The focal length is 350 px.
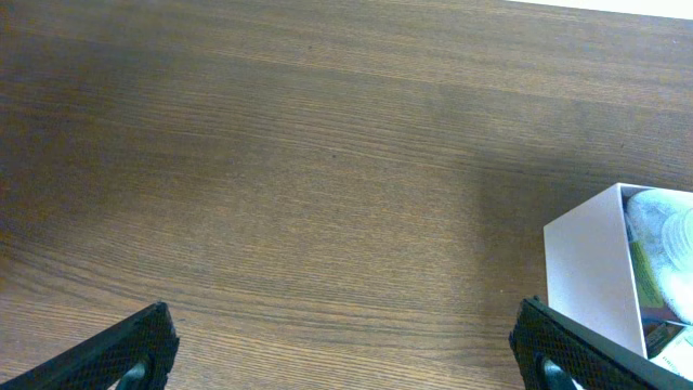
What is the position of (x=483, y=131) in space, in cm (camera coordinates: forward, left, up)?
(36.0, -13.9, 6.6)

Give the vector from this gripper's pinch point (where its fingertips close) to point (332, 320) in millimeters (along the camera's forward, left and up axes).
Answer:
(189, 11, -67)

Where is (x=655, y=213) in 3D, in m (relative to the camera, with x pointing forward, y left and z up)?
(0.210, -0.186, -0.011)

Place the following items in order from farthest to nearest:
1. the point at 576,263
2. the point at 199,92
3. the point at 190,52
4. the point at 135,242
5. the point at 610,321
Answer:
the point at 190,52 → the point at 199,92 → the point at 135,242 → the point at 576,263 → the point at 610,321

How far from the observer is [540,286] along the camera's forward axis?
29.7 centimetres

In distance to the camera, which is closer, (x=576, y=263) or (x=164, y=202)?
(x=576, y=263)

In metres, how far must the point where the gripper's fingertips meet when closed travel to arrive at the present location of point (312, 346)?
0.201

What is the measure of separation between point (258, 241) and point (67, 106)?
26.4cm

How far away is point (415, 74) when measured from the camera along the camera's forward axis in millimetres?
391

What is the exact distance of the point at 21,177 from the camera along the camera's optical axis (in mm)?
336

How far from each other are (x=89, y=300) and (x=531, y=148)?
426 mm

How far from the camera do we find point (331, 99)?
37.6 cm

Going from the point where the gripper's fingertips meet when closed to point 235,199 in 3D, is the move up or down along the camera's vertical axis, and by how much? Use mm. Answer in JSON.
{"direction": "up", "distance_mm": 30}

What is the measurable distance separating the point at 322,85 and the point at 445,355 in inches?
11.38

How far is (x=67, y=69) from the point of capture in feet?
1.285

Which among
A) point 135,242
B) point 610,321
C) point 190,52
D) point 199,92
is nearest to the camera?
point 610,321

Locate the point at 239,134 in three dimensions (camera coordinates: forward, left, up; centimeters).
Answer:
(35.7, 10.9, 6.2)

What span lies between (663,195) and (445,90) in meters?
0.220

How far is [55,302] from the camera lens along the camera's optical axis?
288 mm

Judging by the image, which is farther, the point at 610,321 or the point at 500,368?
the point at 500,368

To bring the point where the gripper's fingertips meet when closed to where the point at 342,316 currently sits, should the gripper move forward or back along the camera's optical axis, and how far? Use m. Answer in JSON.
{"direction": "forward", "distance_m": 0.190}

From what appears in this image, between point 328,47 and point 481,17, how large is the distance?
0.192 metres

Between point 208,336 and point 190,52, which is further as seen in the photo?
point 190,52

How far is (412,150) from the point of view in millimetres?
350

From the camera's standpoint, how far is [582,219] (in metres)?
0.262

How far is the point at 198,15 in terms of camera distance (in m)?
0.427

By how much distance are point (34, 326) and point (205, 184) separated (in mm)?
173
